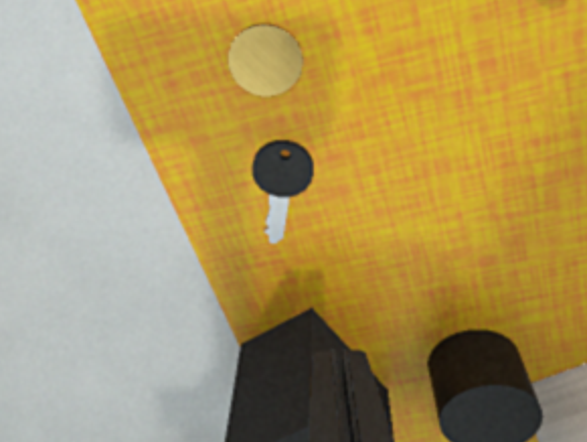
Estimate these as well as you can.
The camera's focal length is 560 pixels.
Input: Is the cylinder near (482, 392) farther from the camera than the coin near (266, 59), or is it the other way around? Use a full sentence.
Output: Of the cylinder near (482, 392) and the coin near (266, 59), the one farther from the camera is the cylinder.
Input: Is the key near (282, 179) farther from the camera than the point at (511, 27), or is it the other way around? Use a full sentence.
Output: Of the key near (282, 179) and the point at (511, 27), the one farther from the camera is the key near (282, 179).
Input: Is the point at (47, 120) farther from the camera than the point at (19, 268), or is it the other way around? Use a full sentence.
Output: Of the point at (47, 120) and the point at (19, 268), the one farther from the camera is the point at (19, 268).
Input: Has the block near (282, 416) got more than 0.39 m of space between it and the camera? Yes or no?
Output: No.
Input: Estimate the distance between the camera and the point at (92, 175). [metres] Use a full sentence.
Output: In this image, the depth of the point at (92, 175) is roughly 0.207 m.
